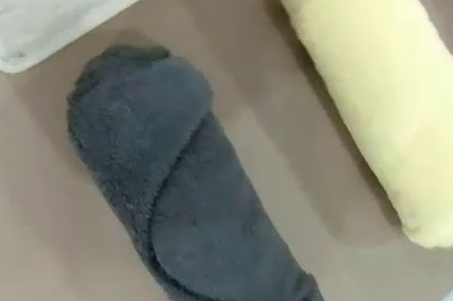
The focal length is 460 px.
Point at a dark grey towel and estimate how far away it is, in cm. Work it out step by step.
Pixel: (190, 218)
Edges: (139, 254), (252, 187)
Span in pixels = √((252 - 139)² + (254 - 187)²) = 131 px
Real span ≈ 6.9 cm
Depth = focal length × real span / span in pixels = 460 × 6.9 / 131 = 24.2 cm
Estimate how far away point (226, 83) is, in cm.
29.2
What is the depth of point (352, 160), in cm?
32.6
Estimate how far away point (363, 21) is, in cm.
24.9
